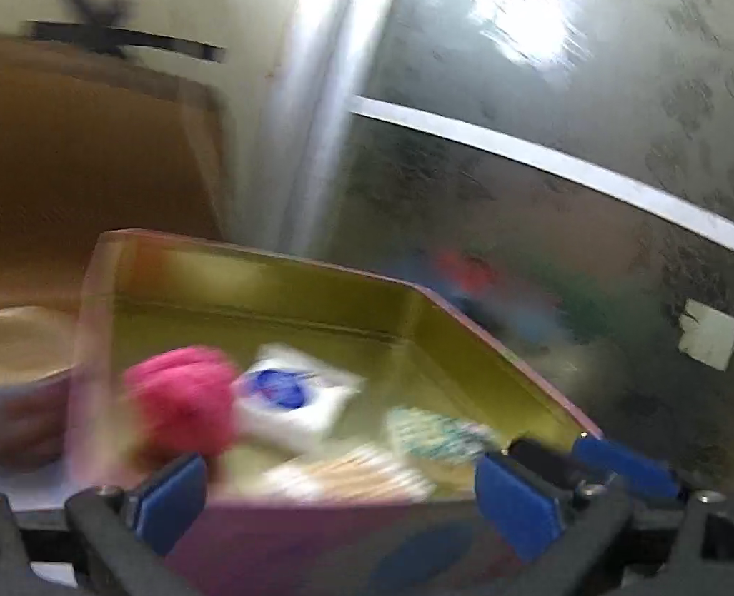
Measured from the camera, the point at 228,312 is 45cm away.
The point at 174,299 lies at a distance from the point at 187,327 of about 3cm.
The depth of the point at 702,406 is 43cm.
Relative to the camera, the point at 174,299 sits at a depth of 43cm.
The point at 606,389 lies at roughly 49cm from the camera.
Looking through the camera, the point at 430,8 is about 55cm away.
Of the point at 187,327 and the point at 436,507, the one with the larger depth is the point at 187,327.
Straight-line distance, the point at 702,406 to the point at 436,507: 37cm.
